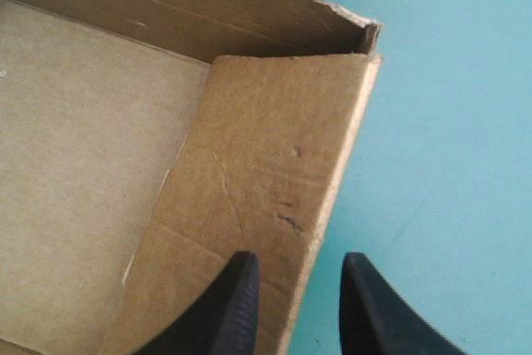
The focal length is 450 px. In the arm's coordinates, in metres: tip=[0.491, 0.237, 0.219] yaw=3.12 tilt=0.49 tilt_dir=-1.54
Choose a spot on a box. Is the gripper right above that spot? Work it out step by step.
Box: at (183, 102)
Where the gripper would land: (299, 284)
Offset right in the picture: about -0.064 m
Offset up in the picture: about 0.078 m
Picture right, in the arm's axes = (cos(yaw), sin(yaw)) = (cos(3.12), sin(3.12)) = (-1.000, 0.022)
Picture up, in the arm's axes = (-sin(yaw), cos(yaw)) = (-0.022, -1.000)
Move = offset right * picture right + offset up * picture up = -0.064 * (-1.000, 0.022) + 0.078 * (-0.022, -1.000) = (0.062, -0.079) m
Target = tip + move = (0.491, 0.237) + (0.062, -0.079) = (0.553, 0.158) m
Length of the move = sqrt(0.062^2 + (-0.079)^2) = 0.100 m
Lined up (within 0.02 m)? 0.100 >= 0.02, so no
